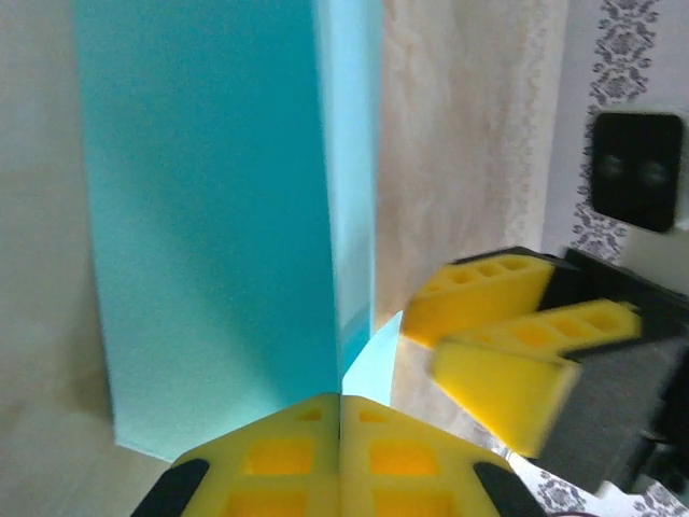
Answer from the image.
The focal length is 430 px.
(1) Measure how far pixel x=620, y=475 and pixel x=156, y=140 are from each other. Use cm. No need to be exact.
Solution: 17
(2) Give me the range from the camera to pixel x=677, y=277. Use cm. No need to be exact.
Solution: 16
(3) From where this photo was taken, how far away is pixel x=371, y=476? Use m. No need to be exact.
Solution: 0.06
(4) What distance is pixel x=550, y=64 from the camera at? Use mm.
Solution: 483
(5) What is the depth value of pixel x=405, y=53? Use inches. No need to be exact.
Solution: 6
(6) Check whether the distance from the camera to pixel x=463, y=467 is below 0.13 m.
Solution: Yes
